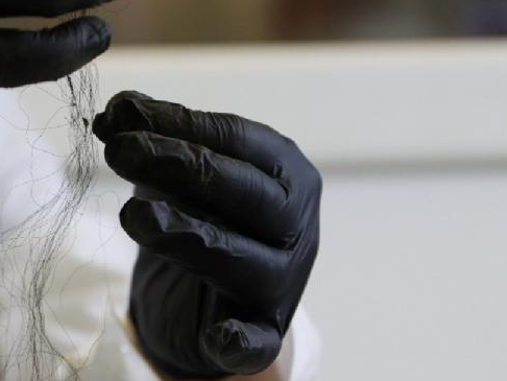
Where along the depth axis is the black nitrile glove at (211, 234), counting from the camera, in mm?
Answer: Estimated at 523 millimetres.
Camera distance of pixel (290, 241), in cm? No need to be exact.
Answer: Close to 56 centimetres.
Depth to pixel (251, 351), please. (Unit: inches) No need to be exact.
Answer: Pixel (251, 351) sits about 21 inches away.
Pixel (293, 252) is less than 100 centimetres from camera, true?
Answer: Yep.
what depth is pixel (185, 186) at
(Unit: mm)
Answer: Pixel (185, 186) sits about 515 millimetres away.
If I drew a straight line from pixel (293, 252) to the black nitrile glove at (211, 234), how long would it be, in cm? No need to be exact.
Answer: approx 5 centimetres
